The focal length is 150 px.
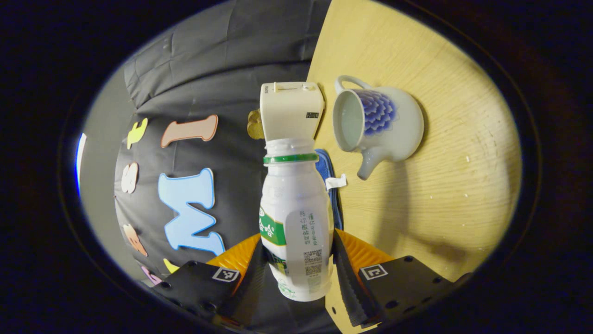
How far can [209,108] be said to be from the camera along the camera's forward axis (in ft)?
1.695

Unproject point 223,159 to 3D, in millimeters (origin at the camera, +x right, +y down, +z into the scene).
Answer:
(-279, -41, 515)

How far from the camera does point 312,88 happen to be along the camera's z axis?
12.48 inches

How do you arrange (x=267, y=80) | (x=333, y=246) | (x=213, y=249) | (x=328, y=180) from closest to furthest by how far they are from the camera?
(x=333, y=246), (x=328, y=180), (x=213, y=249), (x=267, y=80)

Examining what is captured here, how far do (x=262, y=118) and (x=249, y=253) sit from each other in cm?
33.8

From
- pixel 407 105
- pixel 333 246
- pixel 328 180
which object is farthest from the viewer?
pixel 328 180

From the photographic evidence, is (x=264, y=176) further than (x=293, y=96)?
Yes

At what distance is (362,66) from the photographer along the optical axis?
156mm

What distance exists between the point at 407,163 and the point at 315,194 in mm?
111

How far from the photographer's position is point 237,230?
440 mm

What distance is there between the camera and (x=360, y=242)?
3.84 inches

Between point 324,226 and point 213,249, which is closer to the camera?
point 324,226

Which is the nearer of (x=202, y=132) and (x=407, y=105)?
(x=407, y=105)

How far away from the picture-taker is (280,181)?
93 mm

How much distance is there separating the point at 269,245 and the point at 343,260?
5.5 centimetres

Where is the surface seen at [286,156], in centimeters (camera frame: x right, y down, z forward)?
(-0.6, -0.9, 9.1)

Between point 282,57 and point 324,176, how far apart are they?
61.9 cm

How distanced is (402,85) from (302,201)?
6.17 inches

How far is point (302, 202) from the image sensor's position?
0.294ft

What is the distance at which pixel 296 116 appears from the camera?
13.75 inches

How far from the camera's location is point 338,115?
125 mm

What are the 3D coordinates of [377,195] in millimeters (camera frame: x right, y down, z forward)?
(111, 40, 181)

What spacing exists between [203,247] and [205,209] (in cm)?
16.9
